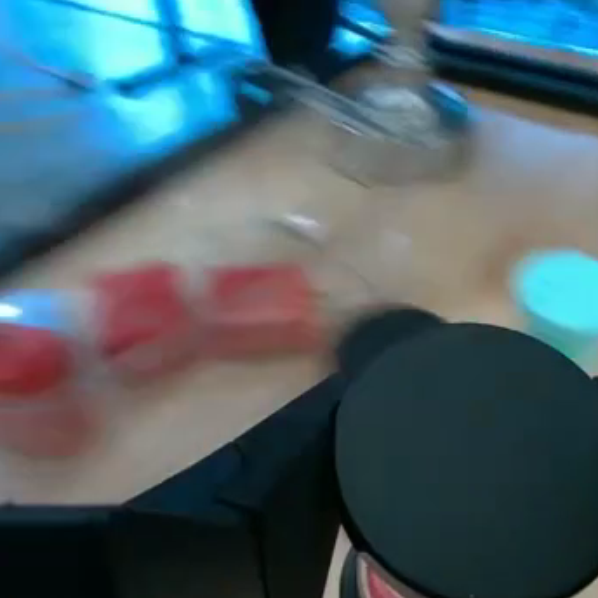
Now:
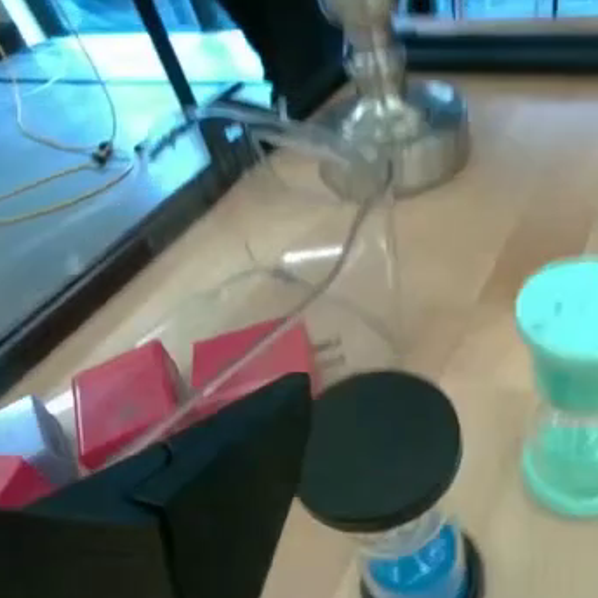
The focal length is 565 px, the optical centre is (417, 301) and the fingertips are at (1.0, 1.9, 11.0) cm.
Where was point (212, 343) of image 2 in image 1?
[224, 273]
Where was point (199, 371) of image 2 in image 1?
[212, 293]
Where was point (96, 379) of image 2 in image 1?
[119, 283]
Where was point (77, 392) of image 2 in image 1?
[99, 289]
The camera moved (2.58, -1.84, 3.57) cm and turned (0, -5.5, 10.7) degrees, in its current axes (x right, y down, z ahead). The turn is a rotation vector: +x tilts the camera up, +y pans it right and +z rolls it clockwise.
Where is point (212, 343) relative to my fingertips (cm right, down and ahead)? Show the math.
Same point in image 1: (224, 273)
Lens distortion: small
With the camera's turn undone = (224, 273) rotated by (0, 5.5, -10.7) degrees = (281, 304)
Shift in x = 281 - 212 = 69 px
Pixels from centre = 281 - 417 = -136 px
Depth = (focal length · move right - pixels from centre · move ahead) / shift = (565 · 2.58 - (-136) · 3.57) / 69 = (1457.7 - (-485.52)) / 69 = 1943.22 / 69 = 28.2 cm
Right of the camera = (x - centre x) · depth / focal length = (212 - 417) · 28.2 / 565 = -10.2 cm
Down from the camera = (y - centre y) · depth / focal length = (343 - 301) · 28.2 / 565 = 2.1 cm
Offset = (right, down, depth) - fingertips = (-10.2, 2.1, 28.2) - (1.0, 1.9, 11.0) = (-11.2, 0.2, 17.2) cm
Between the fingers? no
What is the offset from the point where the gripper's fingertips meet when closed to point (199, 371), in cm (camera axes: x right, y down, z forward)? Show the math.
Same point in image 1: (212, 293)
Lens distortion: small
With the camera's turn undone = (212, 293) rotated by (0, 5.5, -10.7) degrees = (273, 325)
Shift in x = 273 - 199 = 74 px
Pixels from centre = 273 - 417 = -144 px
Depth = (focal length · move right - pixels from centre · move ahead) / shift = (565 · 2.58 - (-144) · 3.57) / 74 = (1457.7 - (-514.08)) / 74 = 1971.78 / 74 = 26.6 cm
Right of the camera = (x - centre x) · depth / focal length = (199 - 417) · 26.6 / 565 = -10.3 cm
Down from the camera = (y - centre y) · depth / focal length = (371 - 301) · 26.6 / 565 = 3.3 cm
Offset = (right, down, depth) - fingertips = (-10.3, 3.3, 26.6) - (1.0, 1.9, 11.0) = (-11.3, 1.4, 15.6) cm
Between the fingers? no
